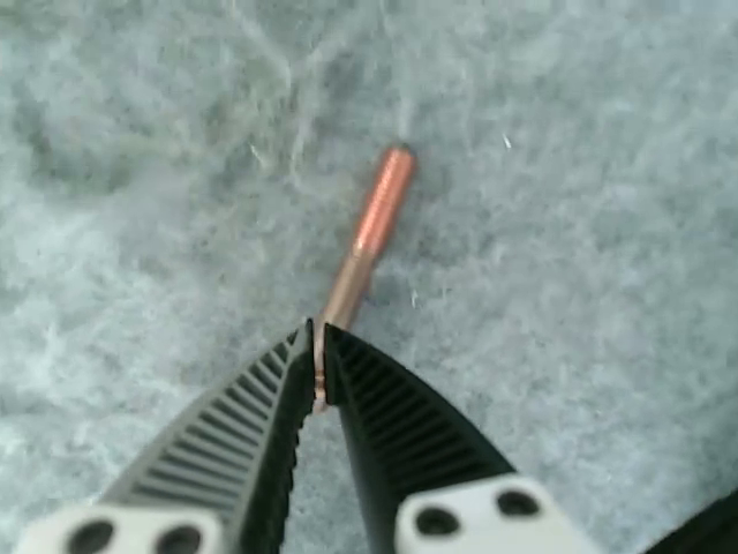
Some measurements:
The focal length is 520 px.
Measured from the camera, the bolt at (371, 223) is 0.128 m away.
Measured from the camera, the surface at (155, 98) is 0.119 m away.
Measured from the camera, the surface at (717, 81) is 0.117 m away.
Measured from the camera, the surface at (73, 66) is 0.117 m away.
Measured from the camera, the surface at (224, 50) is 0.115 m away.
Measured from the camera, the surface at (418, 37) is 0.114 m away.
